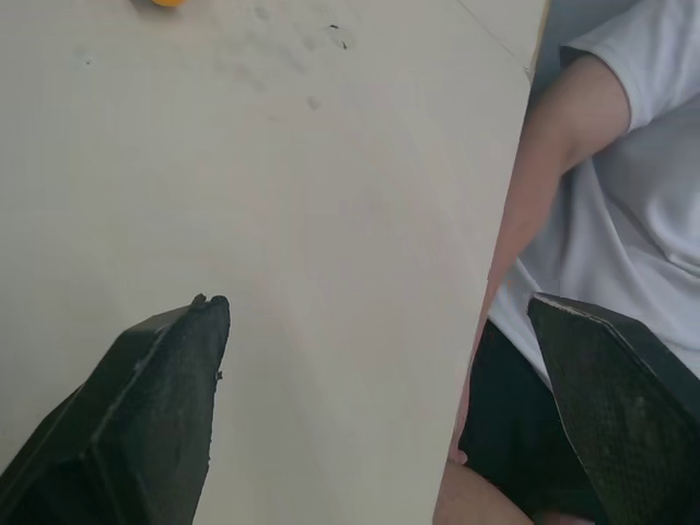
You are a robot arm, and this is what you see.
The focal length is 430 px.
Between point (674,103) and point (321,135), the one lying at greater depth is point (674,103).
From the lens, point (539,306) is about 9.8 centimeters away.
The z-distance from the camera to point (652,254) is 45.6 centimeters.
